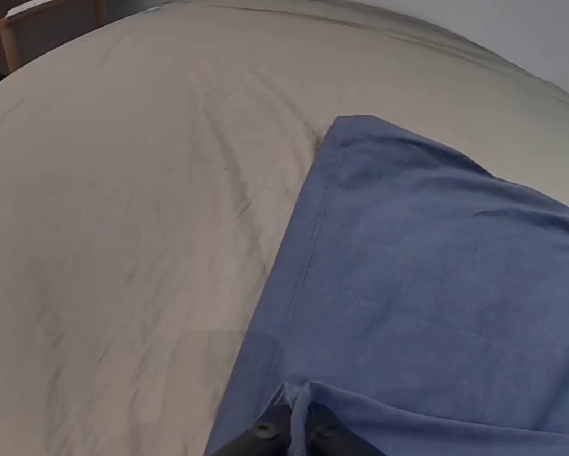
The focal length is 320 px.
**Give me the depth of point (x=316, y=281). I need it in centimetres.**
17.0

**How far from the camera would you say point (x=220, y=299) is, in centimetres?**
16.3

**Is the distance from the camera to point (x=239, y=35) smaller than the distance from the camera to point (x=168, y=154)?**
No.

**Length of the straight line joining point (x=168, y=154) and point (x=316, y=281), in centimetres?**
16.2

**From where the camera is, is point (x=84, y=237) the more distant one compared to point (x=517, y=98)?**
No.

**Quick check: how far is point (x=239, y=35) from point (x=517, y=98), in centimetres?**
55.6

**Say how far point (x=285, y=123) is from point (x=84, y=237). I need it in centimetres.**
19.7

